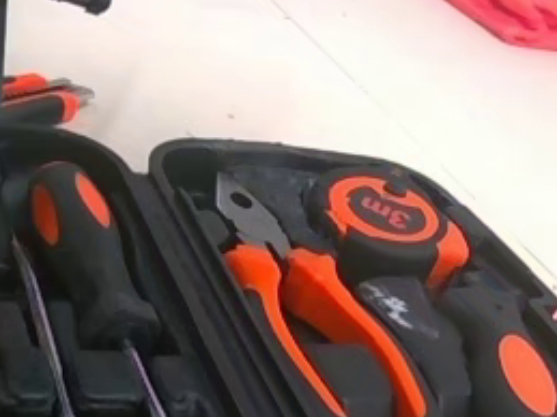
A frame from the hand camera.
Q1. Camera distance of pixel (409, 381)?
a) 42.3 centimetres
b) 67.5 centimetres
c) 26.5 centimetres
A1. c) 26.5 centimetres

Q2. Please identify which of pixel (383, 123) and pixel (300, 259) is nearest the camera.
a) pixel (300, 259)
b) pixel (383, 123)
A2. a) pixel (300, 259)

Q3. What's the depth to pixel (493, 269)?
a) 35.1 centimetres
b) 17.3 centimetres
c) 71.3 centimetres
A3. a) 35.1 centimetres

